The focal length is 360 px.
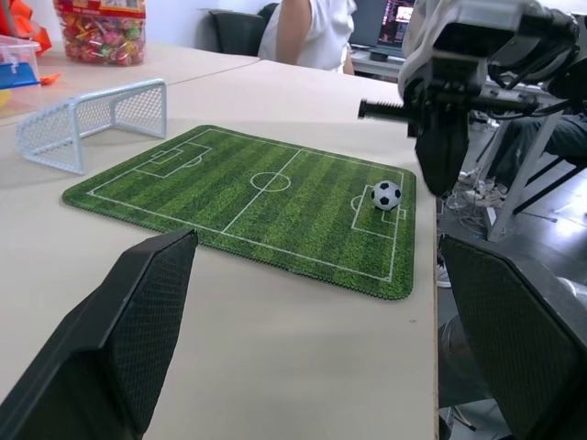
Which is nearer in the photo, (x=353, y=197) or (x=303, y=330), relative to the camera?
(x=303, y=330)

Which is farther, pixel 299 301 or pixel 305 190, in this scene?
pixel 305 190

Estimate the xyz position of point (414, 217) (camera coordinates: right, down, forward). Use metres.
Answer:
(0.091, -0.002, 0.273)

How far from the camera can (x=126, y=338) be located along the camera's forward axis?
0.061m

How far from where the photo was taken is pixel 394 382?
153 mm

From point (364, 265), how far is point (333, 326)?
5.3cm

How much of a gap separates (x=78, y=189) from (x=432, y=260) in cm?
24.5

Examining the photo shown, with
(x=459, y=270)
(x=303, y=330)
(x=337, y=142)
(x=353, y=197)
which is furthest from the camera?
(x=337, y=142)

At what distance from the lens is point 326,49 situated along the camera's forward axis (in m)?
1.288

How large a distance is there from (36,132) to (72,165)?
43mm

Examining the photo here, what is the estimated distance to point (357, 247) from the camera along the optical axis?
232mm

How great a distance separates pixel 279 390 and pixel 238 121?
34.3 centimetres

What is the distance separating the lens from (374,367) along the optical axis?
0.159 metres

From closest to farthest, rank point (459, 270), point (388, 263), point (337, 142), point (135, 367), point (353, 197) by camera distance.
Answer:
point (135, 367) → point (459, 270) → point (388, 263) → point (353, 197) → point (337, 142)

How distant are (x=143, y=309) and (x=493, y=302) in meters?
0.071

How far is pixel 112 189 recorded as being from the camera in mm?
257

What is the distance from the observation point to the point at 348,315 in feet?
0.600

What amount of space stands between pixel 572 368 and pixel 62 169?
1.044ft

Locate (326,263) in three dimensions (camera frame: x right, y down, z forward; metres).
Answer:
(0.020, 0.025, 0.213)

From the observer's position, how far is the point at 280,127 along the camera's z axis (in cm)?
42.3

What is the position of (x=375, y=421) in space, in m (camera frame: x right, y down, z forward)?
(0.032, 0.077, 0.138)

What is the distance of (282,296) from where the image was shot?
0.621ft

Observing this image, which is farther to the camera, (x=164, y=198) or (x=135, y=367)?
(x=164, y=198)
